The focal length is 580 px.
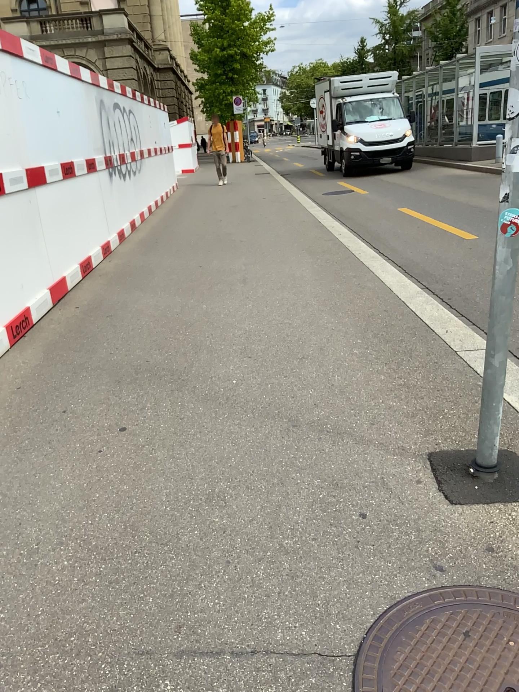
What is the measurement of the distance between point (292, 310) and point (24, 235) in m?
2.17

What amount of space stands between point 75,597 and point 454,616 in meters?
1.13

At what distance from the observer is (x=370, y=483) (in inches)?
89.6

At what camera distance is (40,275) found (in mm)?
4668

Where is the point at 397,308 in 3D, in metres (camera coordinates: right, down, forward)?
(1.05, -0.28, 4.47)

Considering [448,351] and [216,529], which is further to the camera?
[448,351]

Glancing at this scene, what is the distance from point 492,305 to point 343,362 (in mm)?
1487

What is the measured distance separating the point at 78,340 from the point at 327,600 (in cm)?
284

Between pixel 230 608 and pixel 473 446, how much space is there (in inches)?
52.8

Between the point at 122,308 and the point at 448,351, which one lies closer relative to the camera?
the point at 448,351

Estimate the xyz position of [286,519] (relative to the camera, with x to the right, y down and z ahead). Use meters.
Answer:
(0.09, 0.63, 2.10)

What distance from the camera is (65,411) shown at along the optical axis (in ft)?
9.80

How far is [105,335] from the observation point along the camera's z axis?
411 centimetres

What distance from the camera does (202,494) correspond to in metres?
2.25

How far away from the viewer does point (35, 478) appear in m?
2.41

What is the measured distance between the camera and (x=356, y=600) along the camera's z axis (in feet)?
5.68

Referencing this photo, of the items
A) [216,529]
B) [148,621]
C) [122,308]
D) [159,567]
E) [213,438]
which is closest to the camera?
[148,621]

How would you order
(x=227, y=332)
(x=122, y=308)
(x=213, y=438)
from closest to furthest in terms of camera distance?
(x=213, y=438) → (x=227, y=332) → (x=122, y=308)

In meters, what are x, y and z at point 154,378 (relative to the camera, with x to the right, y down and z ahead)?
(-0.61, 0.20, 3.34)

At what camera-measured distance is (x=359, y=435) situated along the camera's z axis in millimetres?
2629

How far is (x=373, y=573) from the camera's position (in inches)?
72.1

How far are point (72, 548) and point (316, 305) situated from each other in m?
2.98
